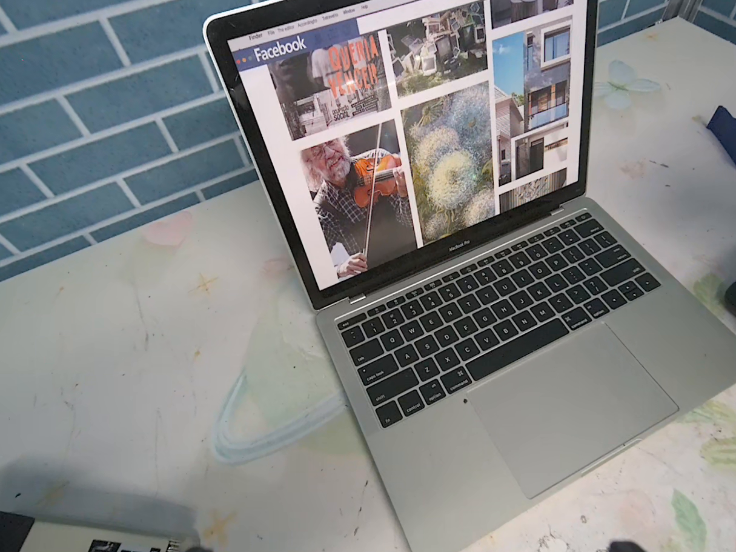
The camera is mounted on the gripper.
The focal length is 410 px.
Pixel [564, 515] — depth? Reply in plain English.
The camera sees pixel [564, 515] at a depth of 10.1in.
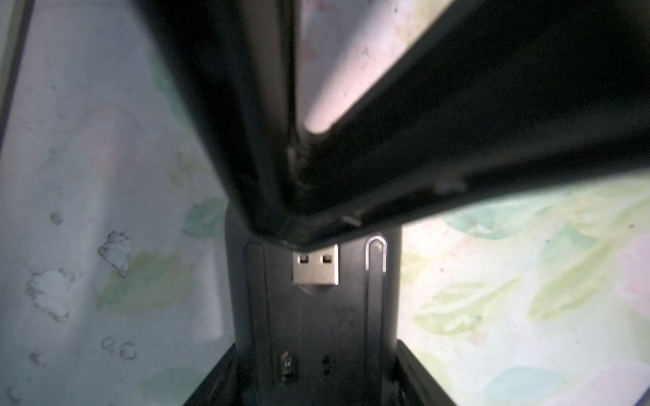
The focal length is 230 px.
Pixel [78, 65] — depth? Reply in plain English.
The camera sees pixel [78, 65] at a depth of 3.0in.
